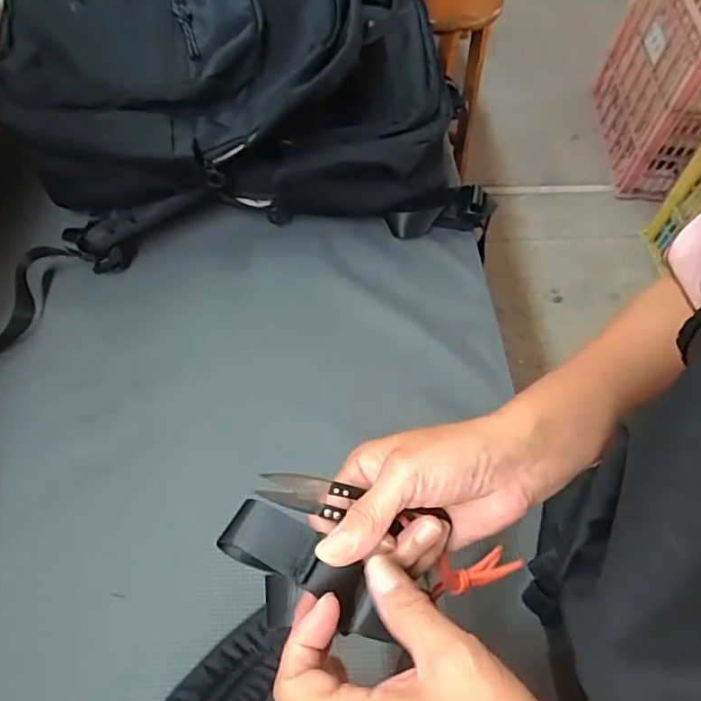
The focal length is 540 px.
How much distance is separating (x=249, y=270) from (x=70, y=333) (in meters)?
0.177

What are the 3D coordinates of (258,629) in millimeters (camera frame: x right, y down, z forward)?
(-55, 164, 309)

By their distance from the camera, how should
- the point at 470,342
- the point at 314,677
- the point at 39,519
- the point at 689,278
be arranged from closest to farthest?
the point at 314,677
the point at 689,278
the point at 39,519
the point at 470,342

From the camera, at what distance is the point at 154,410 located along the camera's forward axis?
0.457m

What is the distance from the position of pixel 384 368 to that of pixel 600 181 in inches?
68.72

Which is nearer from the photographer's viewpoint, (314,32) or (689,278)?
(689,278)

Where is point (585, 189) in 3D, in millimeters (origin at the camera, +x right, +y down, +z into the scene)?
(791, -543, 1872)

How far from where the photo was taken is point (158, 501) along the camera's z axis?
1.380 feet

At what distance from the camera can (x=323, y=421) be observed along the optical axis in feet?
1.589

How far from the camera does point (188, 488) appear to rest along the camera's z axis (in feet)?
1.415

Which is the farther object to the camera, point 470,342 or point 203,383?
point 470,342

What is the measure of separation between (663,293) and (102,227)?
0.485 meters

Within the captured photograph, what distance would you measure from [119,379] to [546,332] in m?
1.339

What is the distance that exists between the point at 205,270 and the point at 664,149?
1.731 metres

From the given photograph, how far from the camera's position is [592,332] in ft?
5.167

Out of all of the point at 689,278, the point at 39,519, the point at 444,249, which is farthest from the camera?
the point at 444,249

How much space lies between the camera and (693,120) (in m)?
1.661

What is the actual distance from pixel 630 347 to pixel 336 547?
0.643 feet

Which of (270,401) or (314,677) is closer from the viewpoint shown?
(314,677)

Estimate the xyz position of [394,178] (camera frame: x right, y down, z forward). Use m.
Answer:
(0.043, -0.169, 0.538)

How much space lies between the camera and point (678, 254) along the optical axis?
314mm

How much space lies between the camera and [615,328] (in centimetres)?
32.2

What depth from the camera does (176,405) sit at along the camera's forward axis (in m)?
0.461
